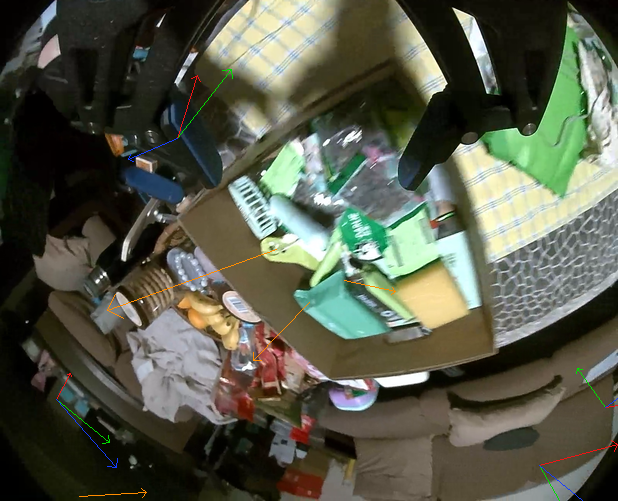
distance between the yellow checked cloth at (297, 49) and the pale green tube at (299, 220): 8.9 inches.
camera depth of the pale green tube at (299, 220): 9.6 inches.
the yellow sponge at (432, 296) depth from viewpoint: 10.9 inches.
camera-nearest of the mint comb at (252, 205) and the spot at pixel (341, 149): The spot at pixel (341, 149).
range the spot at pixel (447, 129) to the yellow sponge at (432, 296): 10.1 inches.
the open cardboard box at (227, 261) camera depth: 11.5 inches.
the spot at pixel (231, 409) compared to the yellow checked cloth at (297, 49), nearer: The yellow checked cloth at (297, 49).
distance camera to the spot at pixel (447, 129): 2.6 inches.
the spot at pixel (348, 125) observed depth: 8.0 inches.
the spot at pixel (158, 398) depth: 38.9 inches.
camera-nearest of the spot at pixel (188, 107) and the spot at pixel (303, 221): The spot at pixel (188, 107).
